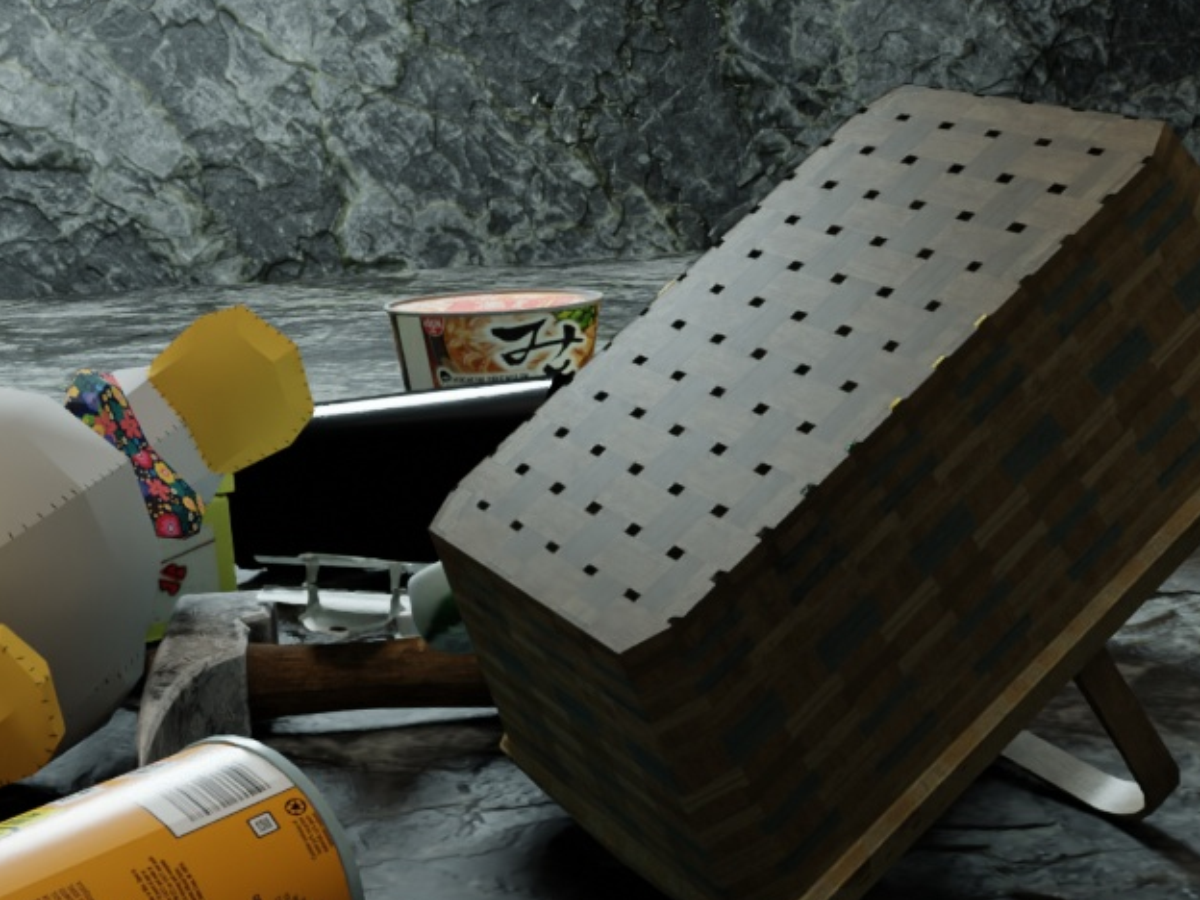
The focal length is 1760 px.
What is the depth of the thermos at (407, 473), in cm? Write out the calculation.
Edge pixels: (238, 564), (552, 389)
Physical span across the view: about 17.8 cm
Span in pixels = sqrt((552 - 238)^2 + (564 - 389)^2) = 359 px
Depth = focal length * physical span / span in pixels = 1760 * 17.8 / 359 = 87.3 cm
